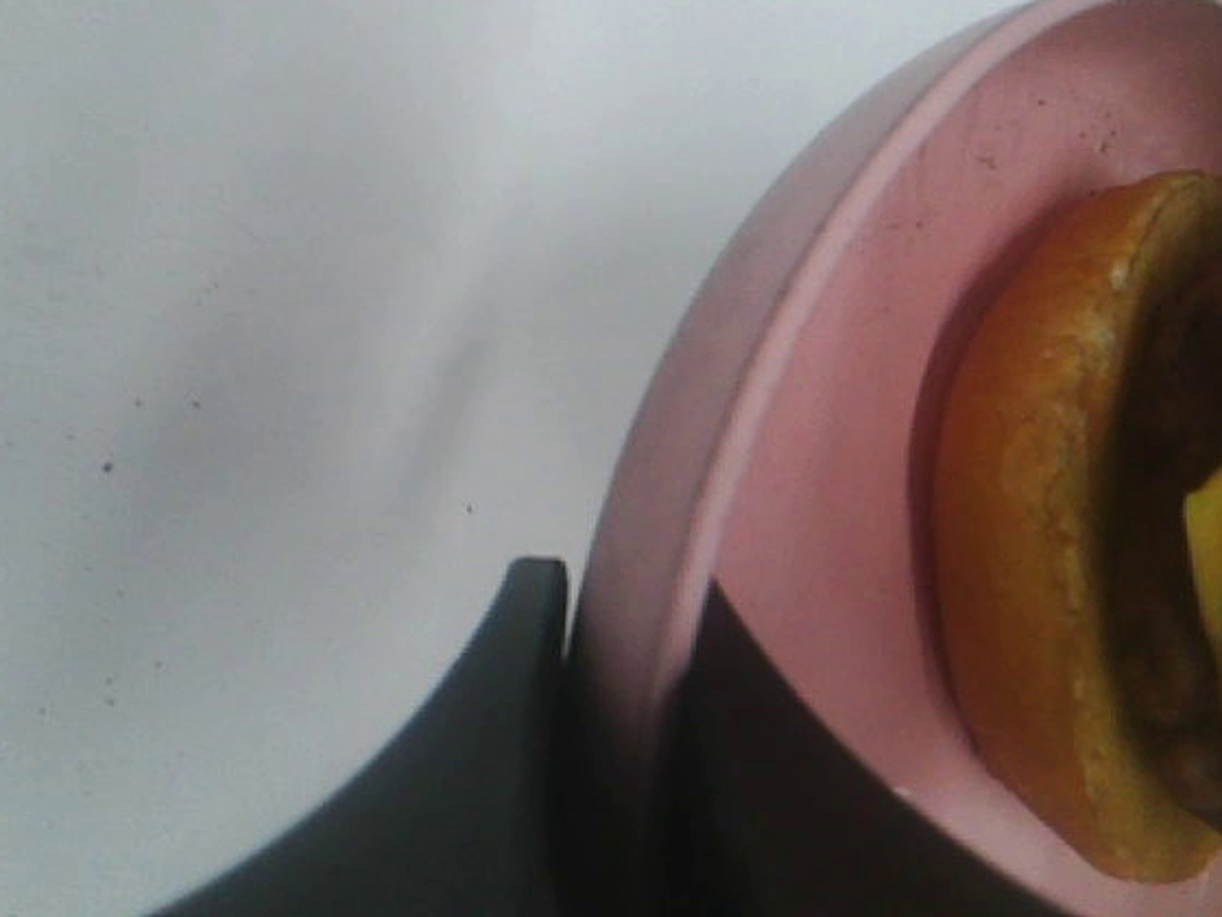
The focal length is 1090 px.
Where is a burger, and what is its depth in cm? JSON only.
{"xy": [1059, 525], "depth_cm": 13.5}
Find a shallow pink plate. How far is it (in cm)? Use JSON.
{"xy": [821, 372], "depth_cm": 13.6}
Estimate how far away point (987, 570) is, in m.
0.143
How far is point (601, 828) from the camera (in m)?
0.093
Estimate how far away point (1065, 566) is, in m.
0.135
